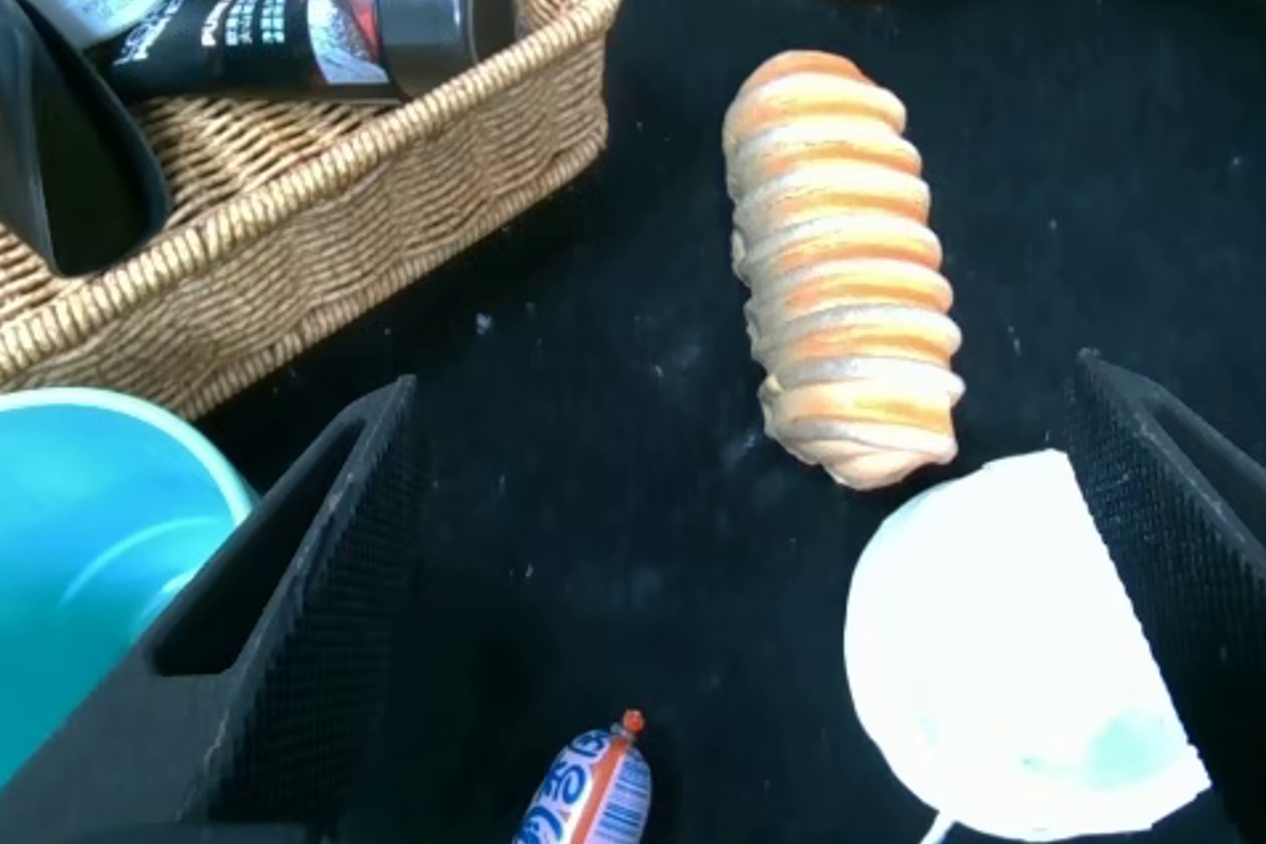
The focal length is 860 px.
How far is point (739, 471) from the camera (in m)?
0.26
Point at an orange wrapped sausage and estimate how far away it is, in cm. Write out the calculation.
Location: (579, 816)
Edge pixels: (536, 791), (643, 830)
Apparent span = √((643 - 536)² + (830 - 791)²) = 114 px
Physical span ≈ 2.7 cm
Distance = focal length · physical span / apparent span = 860 · 2.7 / 114 = 20.4 cm
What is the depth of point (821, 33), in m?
0.33
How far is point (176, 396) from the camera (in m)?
0.23
